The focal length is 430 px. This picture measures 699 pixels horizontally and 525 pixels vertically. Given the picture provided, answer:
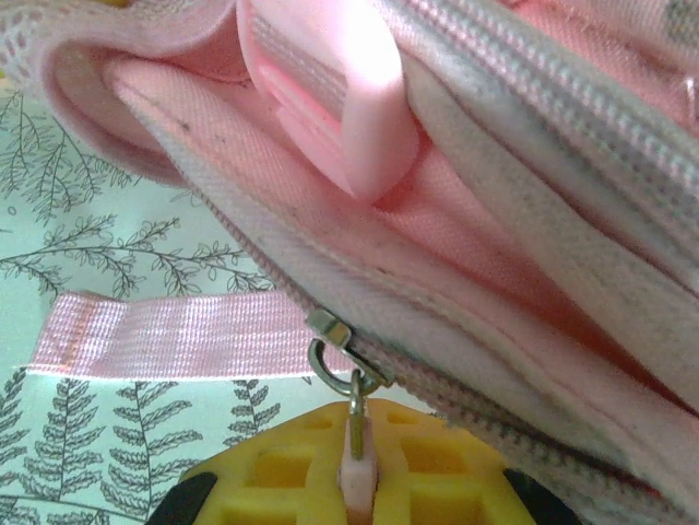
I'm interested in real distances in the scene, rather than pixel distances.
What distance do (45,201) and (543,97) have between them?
7.32 inches

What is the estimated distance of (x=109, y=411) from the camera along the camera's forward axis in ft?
0.390

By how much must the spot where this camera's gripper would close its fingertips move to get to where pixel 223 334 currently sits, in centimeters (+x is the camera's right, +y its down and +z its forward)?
(-4.0, -1.4, 3.6)

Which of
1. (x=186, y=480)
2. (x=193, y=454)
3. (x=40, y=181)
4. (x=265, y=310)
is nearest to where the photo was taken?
(x=186, y=480)

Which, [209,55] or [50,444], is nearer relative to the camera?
[209,55]

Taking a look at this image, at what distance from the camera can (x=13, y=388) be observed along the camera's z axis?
0.125 m

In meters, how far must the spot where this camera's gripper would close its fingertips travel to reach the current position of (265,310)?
0.052

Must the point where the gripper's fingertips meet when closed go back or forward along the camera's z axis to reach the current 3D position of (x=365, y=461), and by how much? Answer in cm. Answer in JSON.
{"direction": "back", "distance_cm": 3.3}

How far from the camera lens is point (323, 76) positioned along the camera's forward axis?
0.061 metres

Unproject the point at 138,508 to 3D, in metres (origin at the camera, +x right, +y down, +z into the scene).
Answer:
(-0.053, 0.061, 0.105)

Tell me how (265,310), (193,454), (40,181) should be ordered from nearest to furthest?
1. (193,454)
2. (265,310)
3. (40,181)

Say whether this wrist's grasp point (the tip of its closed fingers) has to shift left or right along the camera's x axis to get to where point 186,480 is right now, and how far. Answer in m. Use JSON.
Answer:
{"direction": "left", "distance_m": 0.026}

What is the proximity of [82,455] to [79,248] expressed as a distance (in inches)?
2.91

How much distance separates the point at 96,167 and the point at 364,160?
0.516 ft

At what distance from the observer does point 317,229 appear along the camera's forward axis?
64mm

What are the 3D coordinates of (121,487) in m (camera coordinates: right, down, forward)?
(-0.059, 0.058, 0.108)

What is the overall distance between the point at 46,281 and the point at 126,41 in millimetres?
112

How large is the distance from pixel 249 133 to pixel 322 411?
0.054 m

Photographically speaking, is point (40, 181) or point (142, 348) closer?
point (142, 348)

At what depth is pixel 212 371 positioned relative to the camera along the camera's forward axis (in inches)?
4.83

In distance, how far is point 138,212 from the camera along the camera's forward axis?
0.159 m

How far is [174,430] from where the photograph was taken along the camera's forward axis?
0.115 metres

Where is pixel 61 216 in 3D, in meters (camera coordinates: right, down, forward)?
(-0.112, -0.018, 0.162)

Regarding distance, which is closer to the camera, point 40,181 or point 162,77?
point 162,77

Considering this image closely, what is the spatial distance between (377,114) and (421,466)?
58 mm

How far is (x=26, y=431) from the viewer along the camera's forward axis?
118mm

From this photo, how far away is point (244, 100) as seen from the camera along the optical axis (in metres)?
0.074
